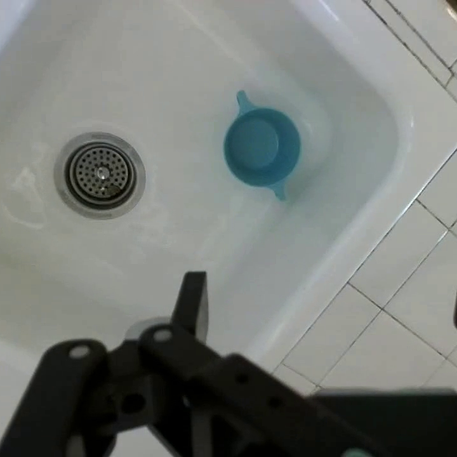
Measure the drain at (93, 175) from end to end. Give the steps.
Real span ≈ 11.2 cm
Endpoints: (54, 175), (144, 175)
Span in pixels = 144 - 54 = 90 px
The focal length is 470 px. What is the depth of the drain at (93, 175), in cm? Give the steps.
Distance from the camera = focal length × real span / span in pixels = 470 × 11.2 / 90 = 58.5 cm
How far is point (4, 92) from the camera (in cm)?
48.0
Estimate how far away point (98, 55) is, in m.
0.560
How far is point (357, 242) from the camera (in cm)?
49.1
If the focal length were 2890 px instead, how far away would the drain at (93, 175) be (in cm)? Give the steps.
Distance from the camera = focal length × real span / span in pixels = 2890 × 11.2 / 90 = 359.6 cm
